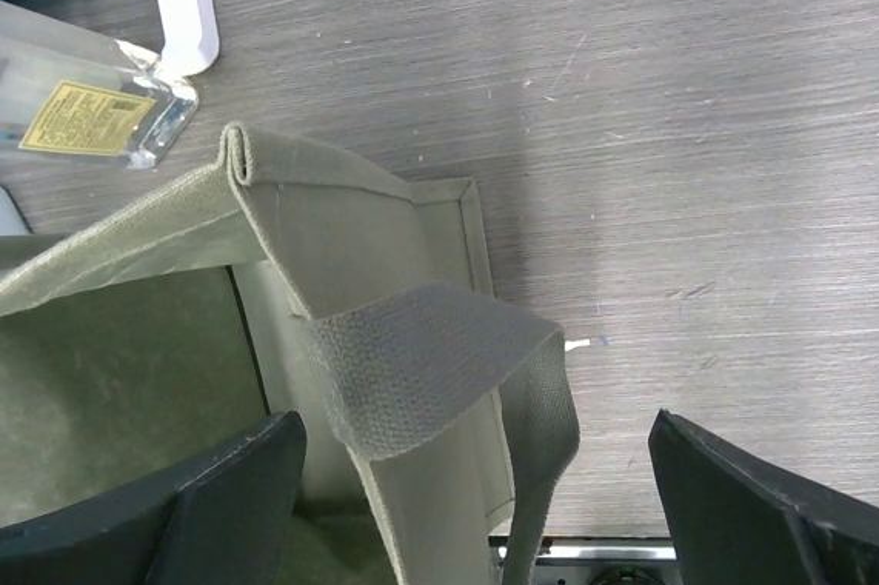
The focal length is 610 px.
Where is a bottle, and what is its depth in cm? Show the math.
Location: (90, 97)
Opposite edges: (88, 160), (100, 36)
Apparent span = √((100 − 88)² + (160 − 36)²) = 125 px
Real span ≈ 7.5 cm
Depth = focal length × real span ÷ apparent span = 610 × 7.5 ÷ 125 = 36.6 cm
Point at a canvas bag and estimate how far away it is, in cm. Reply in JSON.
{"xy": [419, 379], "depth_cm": 16.1}
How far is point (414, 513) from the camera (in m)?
0.185
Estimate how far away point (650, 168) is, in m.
0.394
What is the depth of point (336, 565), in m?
0.418
